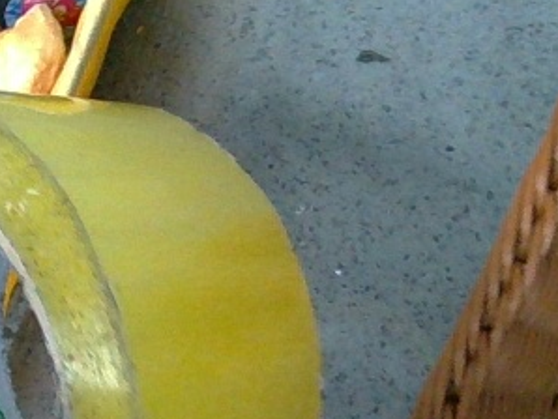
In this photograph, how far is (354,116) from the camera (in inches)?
12.55

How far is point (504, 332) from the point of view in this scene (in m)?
0.220

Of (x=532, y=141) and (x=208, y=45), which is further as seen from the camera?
(x=208, y=45)

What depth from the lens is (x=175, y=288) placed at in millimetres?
109

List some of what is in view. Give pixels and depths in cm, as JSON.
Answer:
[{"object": "tape", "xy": [139, 315], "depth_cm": 10.2}]

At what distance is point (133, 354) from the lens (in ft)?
0.326

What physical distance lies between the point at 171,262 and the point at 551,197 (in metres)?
0.149

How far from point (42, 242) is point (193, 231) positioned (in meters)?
0.025

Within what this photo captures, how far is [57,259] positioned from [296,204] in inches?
8.50

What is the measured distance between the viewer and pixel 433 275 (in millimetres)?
293

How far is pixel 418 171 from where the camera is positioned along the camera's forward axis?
30.6 centimetres

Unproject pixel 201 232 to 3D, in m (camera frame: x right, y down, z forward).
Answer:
(-0.013, 0.004, 0.120)

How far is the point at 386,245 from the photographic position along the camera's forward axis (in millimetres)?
301

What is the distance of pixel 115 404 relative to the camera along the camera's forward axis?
0.099m

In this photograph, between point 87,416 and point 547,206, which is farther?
point 547,206

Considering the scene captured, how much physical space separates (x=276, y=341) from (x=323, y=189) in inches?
7.65

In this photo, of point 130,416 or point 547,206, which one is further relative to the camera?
point 547,206

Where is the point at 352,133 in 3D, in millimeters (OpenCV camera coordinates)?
(29, -30, 317)
